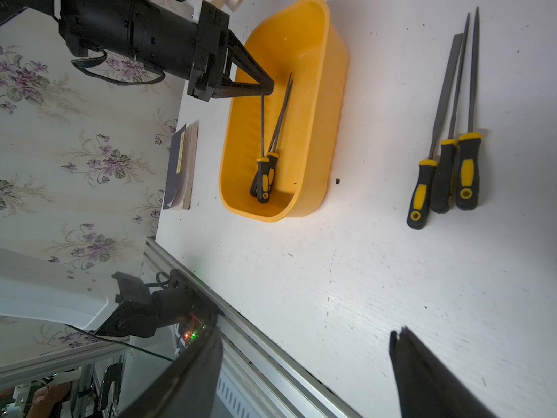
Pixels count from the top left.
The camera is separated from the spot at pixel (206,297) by 44.9 centimeters.
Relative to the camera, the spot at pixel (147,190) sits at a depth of 68.9 centimeters.
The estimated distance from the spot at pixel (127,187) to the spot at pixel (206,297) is 39.3 centimeters.
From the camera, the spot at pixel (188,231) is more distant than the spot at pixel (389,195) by 29.9 centimeters.
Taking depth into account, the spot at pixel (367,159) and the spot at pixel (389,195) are 4.7 centimeters apart.
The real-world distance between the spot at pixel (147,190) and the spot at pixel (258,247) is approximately 47.1 centimeters.
